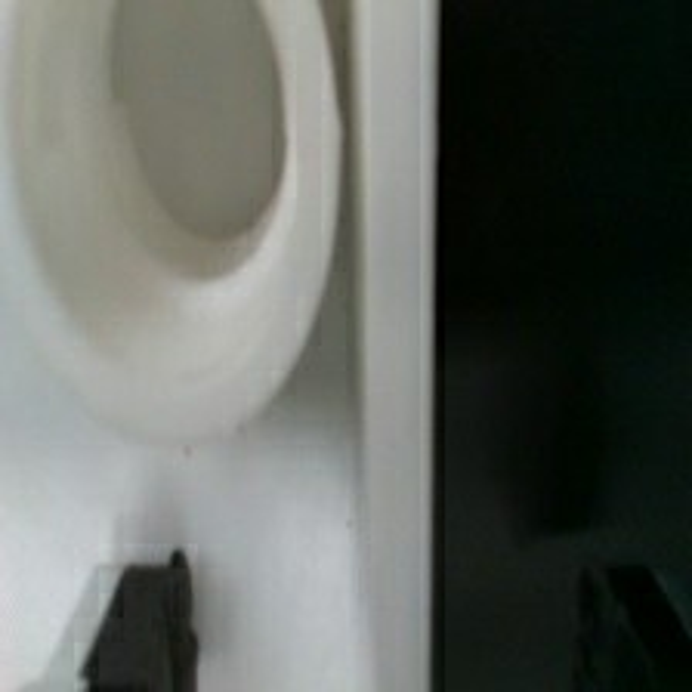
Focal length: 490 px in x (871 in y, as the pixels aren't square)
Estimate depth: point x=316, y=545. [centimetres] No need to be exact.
8 cm
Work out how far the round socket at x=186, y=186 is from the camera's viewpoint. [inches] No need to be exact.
3 in
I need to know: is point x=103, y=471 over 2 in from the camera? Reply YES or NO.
YES
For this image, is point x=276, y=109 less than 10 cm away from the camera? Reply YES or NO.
YES
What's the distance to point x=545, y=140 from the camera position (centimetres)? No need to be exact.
7 cm
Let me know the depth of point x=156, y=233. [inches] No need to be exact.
3 in
